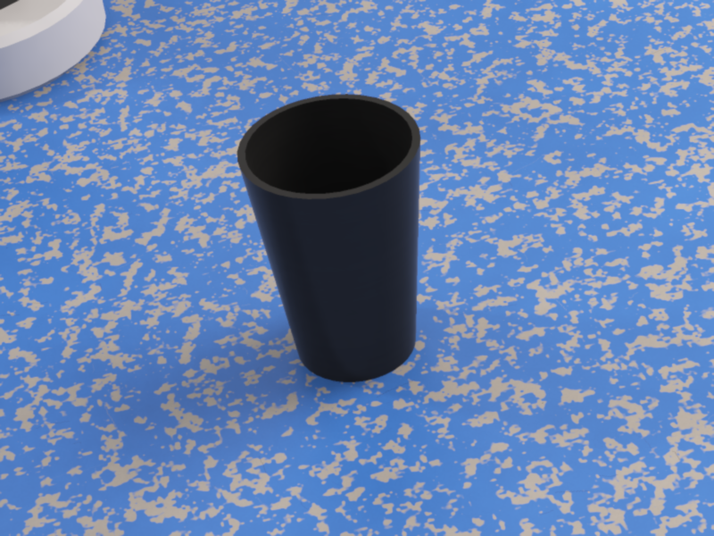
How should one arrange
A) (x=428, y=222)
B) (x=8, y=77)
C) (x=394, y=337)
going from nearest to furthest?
(x=394, y=337), (x=428, y=222), (x=8, y=77)

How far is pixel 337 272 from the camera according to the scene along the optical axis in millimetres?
673

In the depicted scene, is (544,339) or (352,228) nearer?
(352,228)

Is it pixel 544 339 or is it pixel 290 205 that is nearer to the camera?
pixel 290 205

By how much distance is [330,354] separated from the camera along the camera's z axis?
2.314ft

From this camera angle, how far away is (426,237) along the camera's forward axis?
2.569 ft

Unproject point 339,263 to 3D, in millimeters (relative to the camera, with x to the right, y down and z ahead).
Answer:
(-6, -2, 670)

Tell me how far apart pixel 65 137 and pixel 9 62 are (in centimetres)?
5.1

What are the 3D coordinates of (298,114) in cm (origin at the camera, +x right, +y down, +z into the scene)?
(-2.2, -5.8, 70.0)

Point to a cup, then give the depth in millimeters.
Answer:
[342, 236], 661 millimeters

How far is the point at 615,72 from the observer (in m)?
0.868

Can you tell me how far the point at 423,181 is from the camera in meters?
0.815

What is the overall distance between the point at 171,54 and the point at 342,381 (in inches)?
10.78

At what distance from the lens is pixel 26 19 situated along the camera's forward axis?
2.949 feet

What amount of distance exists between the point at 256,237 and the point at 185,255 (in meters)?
0.032

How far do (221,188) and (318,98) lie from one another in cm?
13.9

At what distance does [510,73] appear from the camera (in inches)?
34.55

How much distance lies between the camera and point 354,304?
68.5 cm
